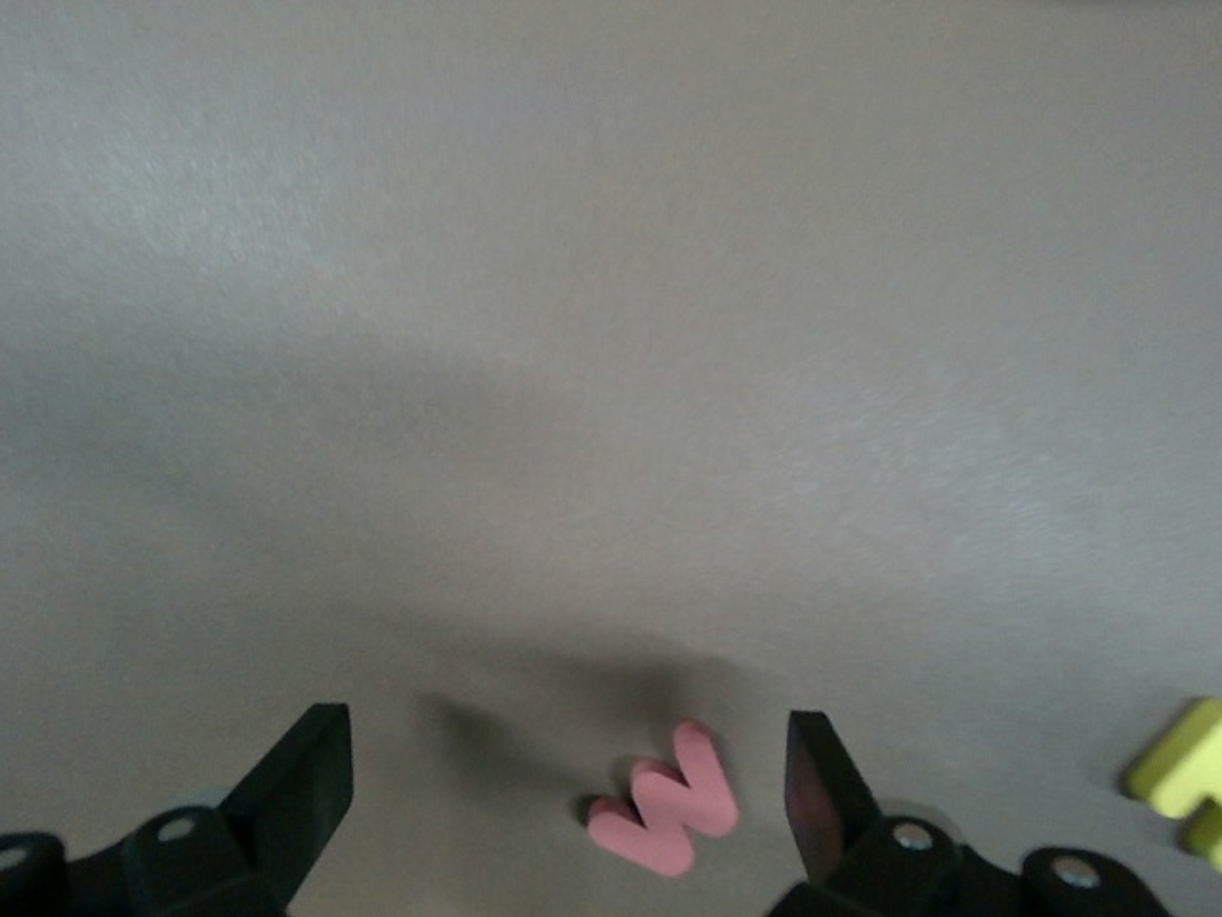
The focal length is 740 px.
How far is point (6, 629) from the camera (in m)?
0.173
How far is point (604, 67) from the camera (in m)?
0.171
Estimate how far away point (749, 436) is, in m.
0.175
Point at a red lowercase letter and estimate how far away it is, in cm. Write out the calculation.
Location: (663, 805)
Endpoints: (619, 855), (721, 762)
Span in the image = √((721 - 619)² + (855 - 762)²) = 138 px
Actual span ≈ 3.3 cm
Depth = focal length × actual span / span in the image = 740 × 3.3 / 138 = 17.7 cm
